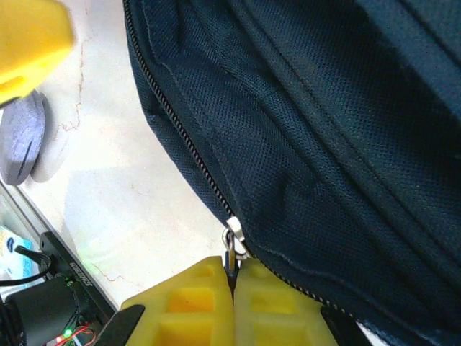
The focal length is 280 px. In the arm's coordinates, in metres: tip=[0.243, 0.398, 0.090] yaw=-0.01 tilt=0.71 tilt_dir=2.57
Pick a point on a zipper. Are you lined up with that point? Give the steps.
Zipper: pixel (234, 223)
Spot straight below the gripper: (312, 223)
Offset right in the picture ≈ 0.007 m (as if seen from straight overhead; perspective puts the point's pixel left of the landing spot)
Offset up in the picture ≈ 0.021 m
Picture right, in the arm's axes = (cos(yaw), sin(yaw)) = (cos(-0.01), sin(-0.01)) = (1.000, -0.010)
Picture up, in the arm's axes = (-sin(yaw), cos(yaw)) = (0.010, 1.000)
Move = offset right × picture right + offset up × picture up = 0.007 × (1.000, -0.010) + 0.021 × (0.010, 1.000) = (0.007, 0.021) m
Target = tip + move = (0.243, 0.398) + (0.007, 0.021) = (0.250, 0.419) m
Length of the move = √(0.007² + 0.021²) = 0.022 m
Lined up (within 0.02 m)? 0.022 ≥ 0.02, so no
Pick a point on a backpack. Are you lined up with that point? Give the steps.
Backpack: pixel (306, 115)
Spot straight below the gripper: (312, 223)
Offset right in the picture ≈ 0.019 m (as if seen from straight overhead; perspective puts the point's pixel left of the landing spot)
Offset up in the picture ≈ 0.052 m
Picture right, in the arm's axes = (cos(yaw), sin(yaw)) = (cos(-0.01), sin(-0.01)) = (1.000, -0.010)
Picture up, in the arm's axes = (-sin(yaw), cos(yaw)) = (0.010, 1.000)
Move = offset right × picture right + offset up × picture up = 0.019 × (1.000, -0.010) + 0.052 × (0.010, 1.000) = (0.020, 0.052) m
Target = tip + move = (0.243, 0.398) + (0.020, 0.052) = (0.263, 0.450) m
Length of the move = √(0.020² + 0.052²) = 0.056 m
Lined up (within 0.02 m)? 0.056 ≥ 0.02, so no
